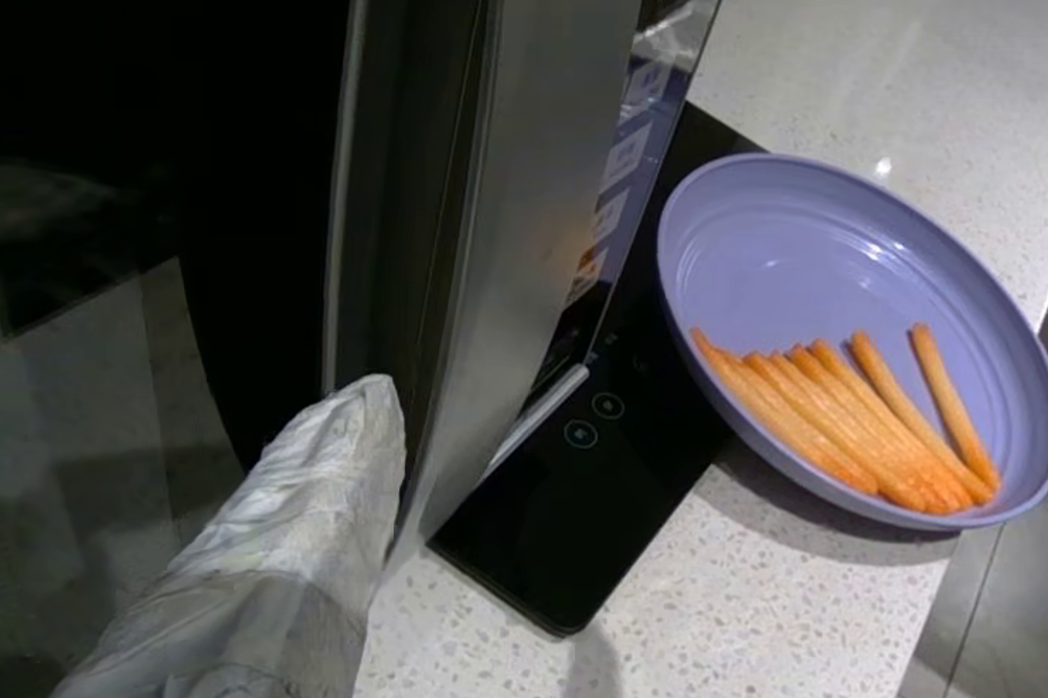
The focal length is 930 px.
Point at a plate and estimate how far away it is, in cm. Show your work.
Position in the image: (800, 259)
Endpoints: (667, 201), (1046, 492)
Size in pixels = √((1046 - 667)² + (492 - 201)²) = 478 px
Actual size ≈ 19.1 cm
Depth = focal length × actual size / size in pixels = 930 × 19.1 / 478 = 37.2 cm
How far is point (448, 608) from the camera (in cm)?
27.5
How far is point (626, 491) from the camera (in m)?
0.316
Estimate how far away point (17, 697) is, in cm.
22.3
